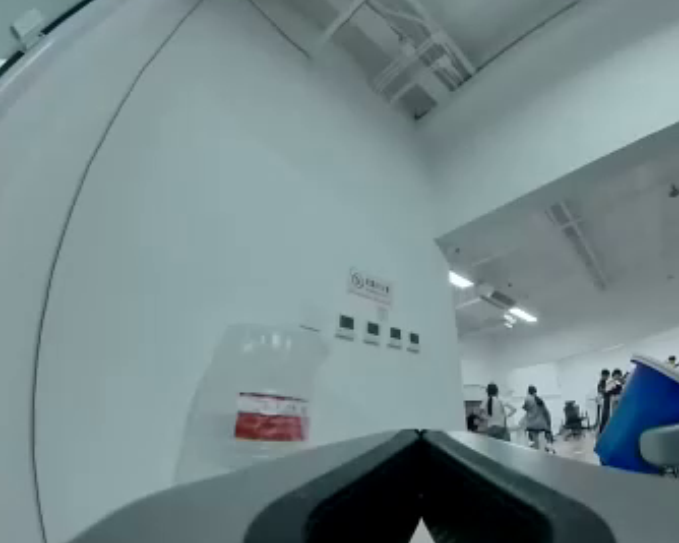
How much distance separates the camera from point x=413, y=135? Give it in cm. Depth: 237.4 cm.
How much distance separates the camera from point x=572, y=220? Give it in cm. Depth: 295.0 cm.
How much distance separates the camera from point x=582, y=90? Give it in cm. Depth: 132.2 cm.
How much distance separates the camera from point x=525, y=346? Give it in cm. Depth: 463.8 cm.
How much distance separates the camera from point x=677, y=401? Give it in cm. Depth: 10.5 cm.
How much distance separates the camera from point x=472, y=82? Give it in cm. Depth: 209.5 cm.
